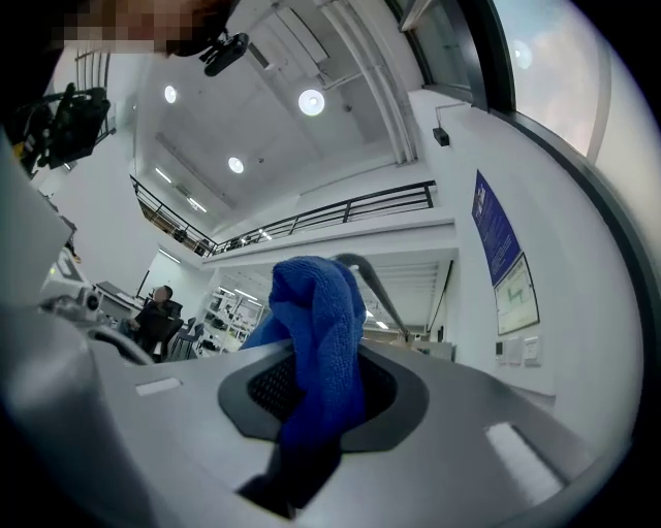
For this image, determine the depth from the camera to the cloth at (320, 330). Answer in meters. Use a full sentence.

Measured from the camera, the cloth at (320, 330) is 0.07 meters away.

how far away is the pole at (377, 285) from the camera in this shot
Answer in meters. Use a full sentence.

From where the picture was taken, the pole at (377, 285) is about 0.28 meters away.

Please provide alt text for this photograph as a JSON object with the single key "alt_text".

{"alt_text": "Fisheye view of a blue cloth in front of the camera, inside a bright white room with a high ceiling and a railed upper level."}

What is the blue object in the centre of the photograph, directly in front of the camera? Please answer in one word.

Cloth

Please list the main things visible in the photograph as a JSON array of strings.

["blue cloth", "curved grey pole", "black railing", "ceiling lights", "ceiling pipes", "window", "blue poster", "wall switches", "seated person", "white walls"]

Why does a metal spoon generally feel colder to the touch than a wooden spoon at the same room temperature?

Metal conducts heat away from the hand more quickly than wood does.

